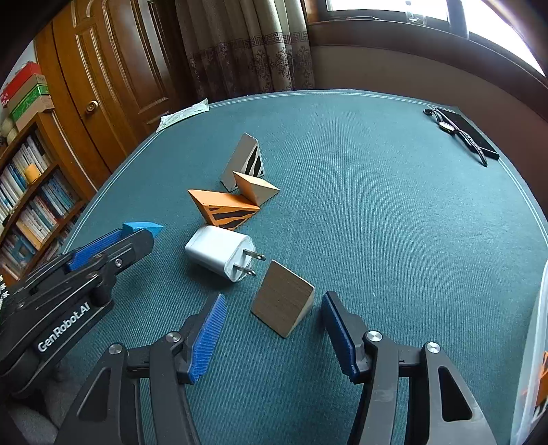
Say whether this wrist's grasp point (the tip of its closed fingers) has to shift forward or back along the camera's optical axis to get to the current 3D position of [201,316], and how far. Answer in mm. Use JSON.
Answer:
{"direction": "back", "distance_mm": 38}

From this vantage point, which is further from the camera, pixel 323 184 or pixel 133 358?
pixel 323 184

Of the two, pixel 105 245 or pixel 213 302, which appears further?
pixel 105 245

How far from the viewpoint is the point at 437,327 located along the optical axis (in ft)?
0.314

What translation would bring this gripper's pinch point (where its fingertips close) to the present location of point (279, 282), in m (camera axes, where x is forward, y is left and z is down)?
(-0.015, -0.001, -0.013)

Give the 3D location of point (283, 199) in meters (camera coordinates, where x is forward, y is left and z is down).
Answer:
(0.184, -0.007, -0.036)

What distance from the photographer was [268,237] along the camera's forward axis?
162mm

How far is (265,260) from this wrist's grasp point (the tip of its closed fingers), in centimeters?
2.5

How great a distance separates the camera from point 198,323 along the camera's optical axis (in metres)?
0.086

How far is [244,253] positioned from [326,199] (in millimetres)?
86

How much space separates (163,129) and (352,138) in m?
0.439

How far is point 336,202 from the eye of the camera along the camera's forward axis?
0.171 metres

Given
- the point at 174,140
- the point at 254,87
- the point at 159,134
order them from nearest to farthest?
the point at 174,140 < the point at 159,134 < the point at 254,87

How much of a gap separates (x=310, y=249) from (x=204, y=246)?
74mm

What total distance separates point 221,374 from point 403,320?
0.116 meters

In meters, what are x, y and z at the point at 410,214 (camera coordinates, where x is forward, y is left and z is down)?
(0.150, -0.114, -0.022)

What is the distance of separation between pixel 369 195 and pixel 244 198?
11.2 cm

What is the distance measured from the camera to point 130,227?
0.429 ft

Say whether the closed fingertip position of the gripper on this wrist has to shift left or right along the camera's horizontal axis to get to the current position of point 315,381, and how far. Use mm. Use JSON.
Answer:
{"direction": "right", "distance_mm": 21}

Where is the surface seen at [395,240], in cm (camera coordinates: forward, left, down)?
(13.9, -9.0, 0.0)

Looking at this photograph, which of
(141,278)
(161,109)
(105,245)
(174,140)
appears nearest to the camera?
(105,245)

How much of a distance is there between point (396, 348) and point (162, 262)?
180 millimetres

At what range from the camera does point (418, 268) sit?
0.402 feet

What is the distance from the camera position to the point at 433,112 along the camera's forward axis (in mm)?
254

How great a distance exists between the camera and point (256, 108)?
1.157 feet

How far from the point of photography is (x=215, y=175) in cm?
23.0
